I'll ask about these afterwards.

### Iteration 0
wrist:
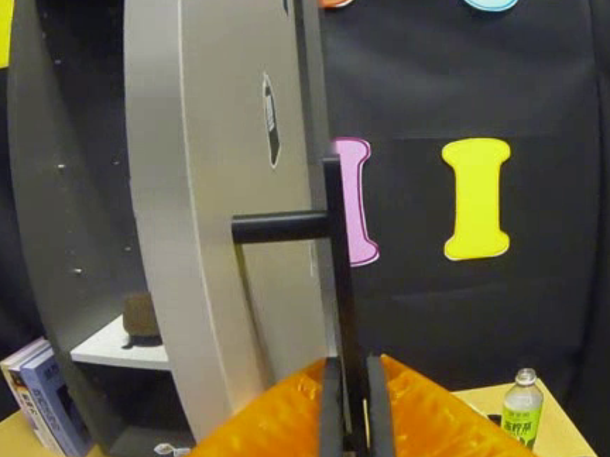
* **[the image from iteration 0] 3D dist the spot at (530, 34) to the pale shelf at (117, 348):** 104.9 cm
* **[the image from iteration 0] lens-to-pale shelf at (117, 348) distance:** 56.8 cm

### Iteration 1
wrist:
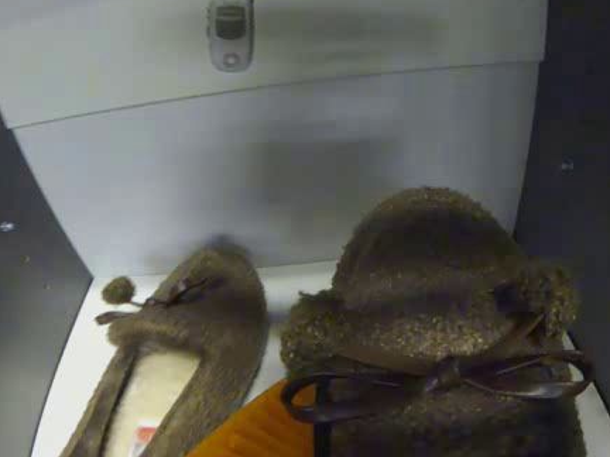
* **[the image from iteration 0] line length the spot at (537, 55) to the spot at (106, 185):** 92.5 cm
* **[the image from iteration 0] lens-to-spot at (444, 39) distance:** 87.5 cm
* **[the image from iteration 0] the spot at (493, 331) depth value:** 102.6 cm
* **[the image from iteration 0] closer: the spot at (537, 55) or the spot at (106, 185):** The spot at (106, 185)
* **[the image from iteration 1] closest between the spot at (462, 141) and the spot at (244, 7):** The spot at (244, 7)
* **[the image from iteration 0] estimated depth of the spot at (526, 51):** 86.7 cm
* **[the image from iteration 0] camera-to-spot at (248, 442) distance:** 9.3 cm
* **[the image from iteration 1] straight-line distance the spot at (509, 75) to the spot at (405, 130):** 7.5 cm
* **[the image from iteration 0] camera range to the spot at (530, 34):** 85.6 cm
